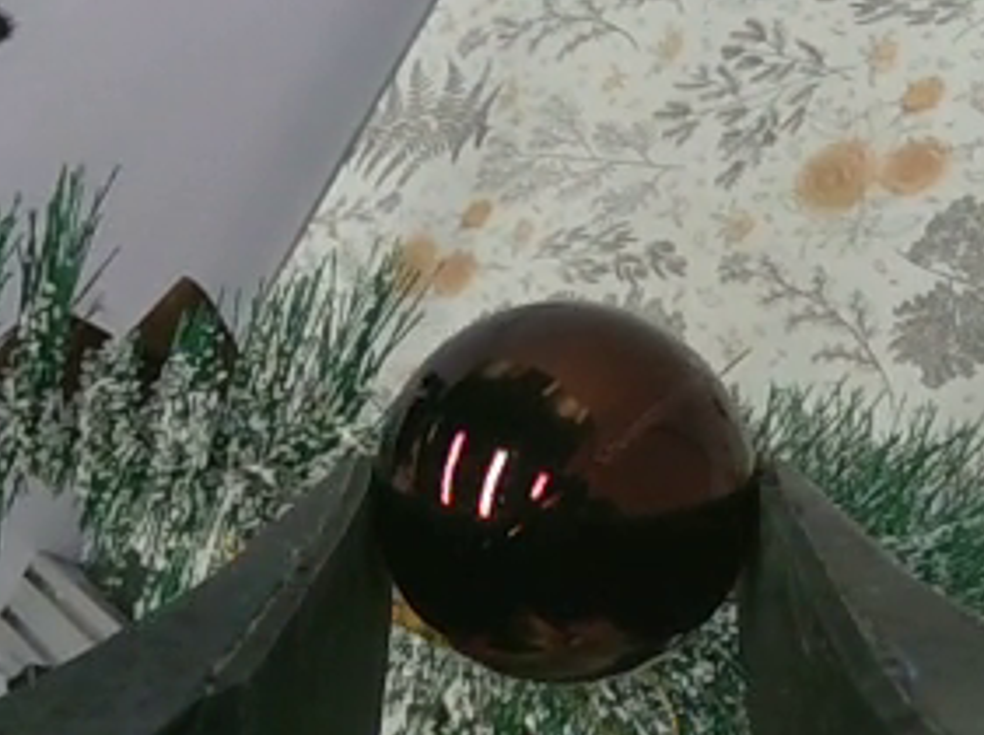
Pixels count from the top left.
Prompt: Width of the dark brown ball please. In cm, please. Leave out the unit.
Response: 3.5

